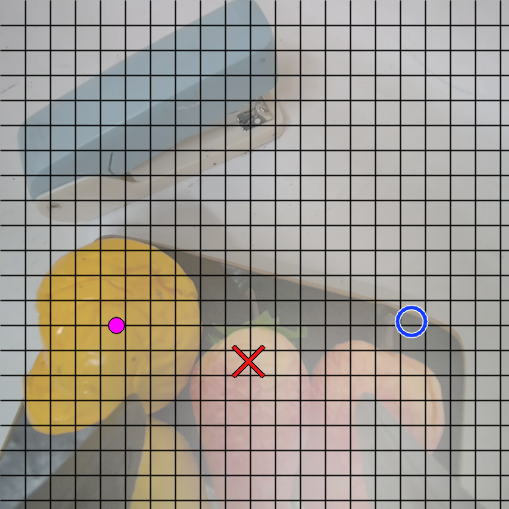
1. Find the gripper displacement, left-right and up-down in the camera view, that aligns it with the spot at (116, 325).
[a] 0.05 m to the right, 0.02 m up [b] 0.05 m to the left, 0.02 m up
[b] 0.05 m to the left, 0.02 m up
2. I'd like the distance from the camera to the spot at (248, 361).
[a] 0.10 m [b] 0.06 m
[a] 0.10 m
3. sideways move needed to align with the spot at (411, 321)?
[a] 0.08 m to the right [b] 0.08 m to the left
[a] 0.08 m to the right
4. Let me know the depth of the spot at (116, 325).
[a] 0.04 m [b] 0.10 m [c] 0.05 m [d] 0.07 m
[b] 0.10 m
